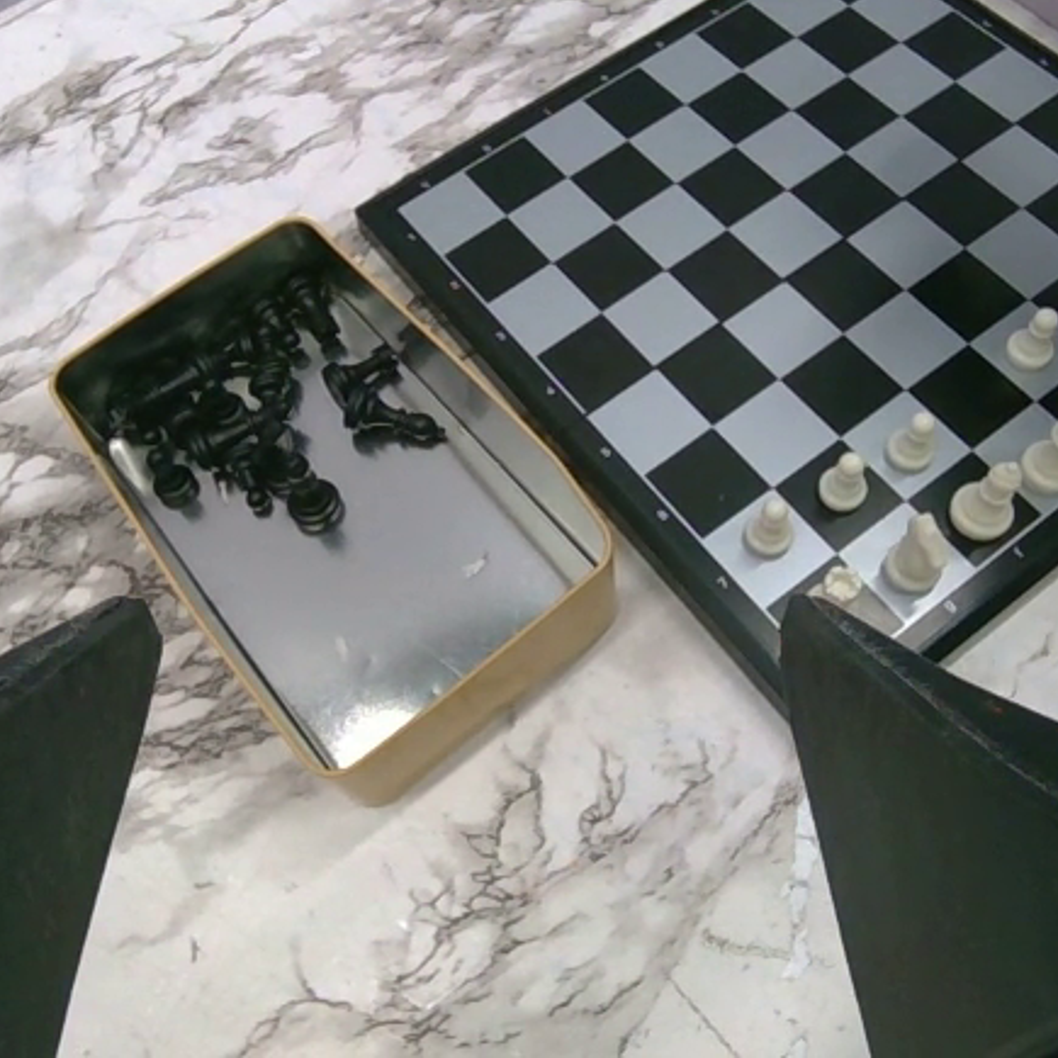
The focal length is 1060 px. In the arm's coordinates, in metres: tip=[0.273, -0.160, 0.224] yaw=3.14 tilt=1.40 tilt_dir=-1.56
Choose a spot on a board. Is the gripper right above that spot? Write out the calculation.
Board: pixel (738, 249)
Going straight down, the gripper lands at: (555, 882)
Offset right in the image ≈ 0.080 m
Offset up in the image ≈ 0.229 m
Image right, in the arm's axes = (cos(yaw), sin(yaw)) = (cos(3.14), sin(3.14)) = (-1.000, 0.002)
Image up, in the arm's axes = (-sin(yaw), cos(yaw)) = (-0.002, -1.000)
Move = offset right · image right + offset up · image up = 0.080 · (-1.000, 0.002) + 0.229 · (-0.002, -1.000) = (-0.080, -0.229) m
Target = tip + move = (0.273, -0.160) + (-0.080, -0.229) = (0.193, -0.389) m
Distance to move = √((-0.080)² + (-0.229)²) = 0.243 m
Lined up (within 0.02 m)? 0.243 ≥ 0.02, so no
